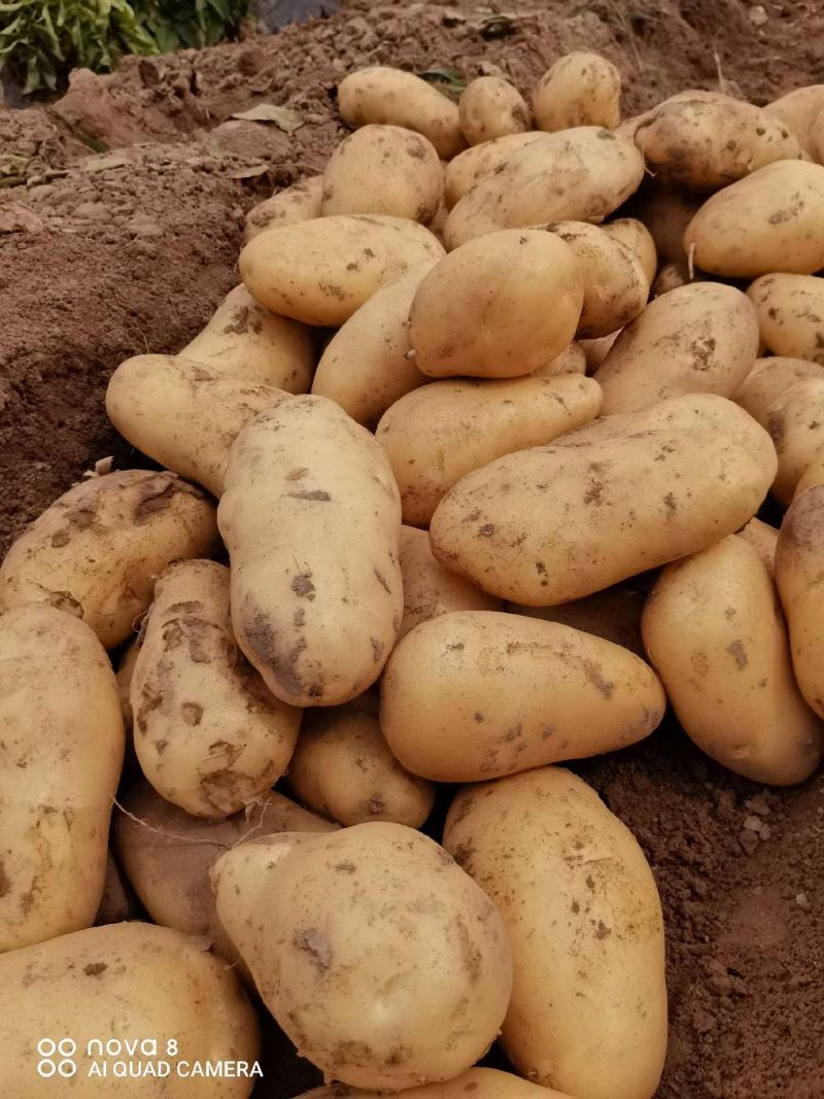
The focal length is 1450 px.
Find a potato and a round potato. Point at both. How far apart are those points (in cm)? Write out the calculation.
Potato: at (605, 503), depth ≈ 54.7 cm
Round potato: at (375, 972), depth ≈ 42.9 cm
Gap in the image plane ≈ 16.6 cm
Depth gap = 54.7 - 42.9 = 11.8 cm
Distance = √(gap in the image plane² + depth gap²) = √(16.6² + 11.8²) = 20.4 cm
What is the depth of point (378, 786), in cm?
52.8
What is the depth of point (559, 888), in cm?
49.0
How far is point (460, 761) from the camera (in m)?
0.516
